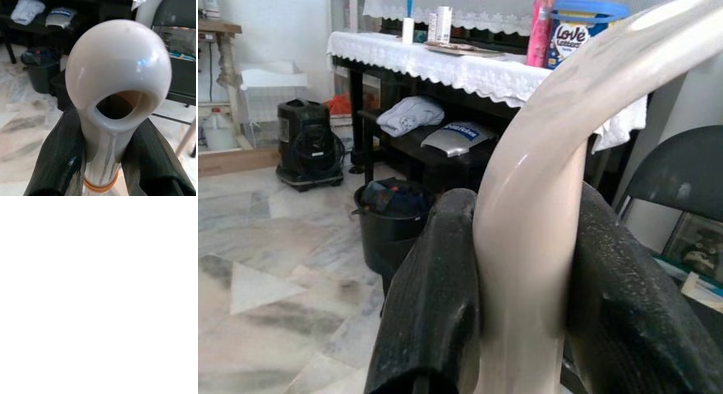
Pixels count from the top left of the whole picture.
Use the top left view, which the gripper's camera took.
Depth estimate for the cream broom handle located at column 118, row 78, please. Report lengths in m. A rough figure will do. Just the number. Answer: 0.06
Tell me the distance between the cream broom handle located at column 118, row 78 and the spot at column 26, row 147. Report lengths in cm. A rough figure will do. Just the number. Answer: 99
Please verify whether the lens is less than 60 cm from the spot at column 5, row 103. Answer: No.
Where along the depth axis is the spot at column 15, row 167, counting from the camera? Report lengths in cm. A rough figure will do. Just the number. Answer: 84
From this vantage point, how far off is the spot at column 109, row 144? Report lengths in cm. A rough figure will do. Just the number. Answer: 6
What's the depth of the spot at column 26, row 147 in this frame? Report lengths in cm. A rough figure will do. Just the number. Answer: 91
